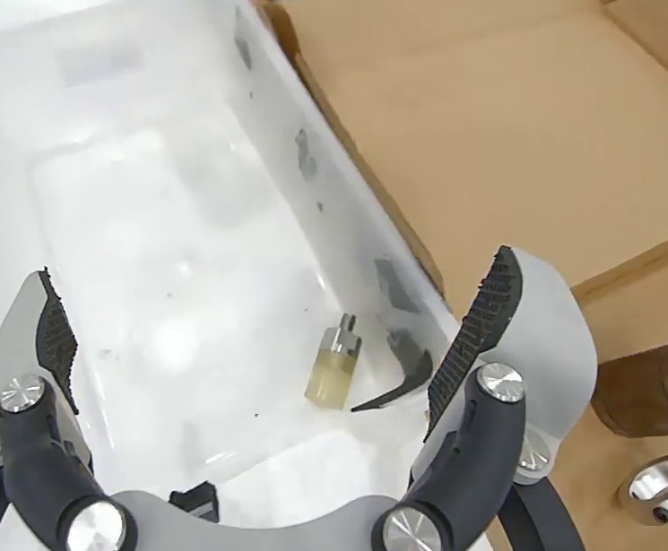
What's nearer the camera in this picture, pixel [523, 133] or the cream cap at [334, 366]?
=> The cream cap at [334, 366]
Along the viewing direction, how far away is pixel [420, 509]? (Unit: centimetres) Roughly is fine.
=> 7 centimetres
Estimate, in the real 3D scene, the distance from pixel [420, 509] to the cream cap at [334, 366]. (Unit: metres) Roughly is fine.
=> 0.21 metres
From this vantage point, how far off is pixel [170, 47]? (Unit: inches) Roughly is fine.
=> 13 inches
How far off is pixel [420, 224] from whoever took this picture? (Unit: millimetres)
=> 272 millimetres
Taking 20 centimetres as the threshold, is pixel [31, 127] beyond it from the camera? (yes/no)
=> Yes
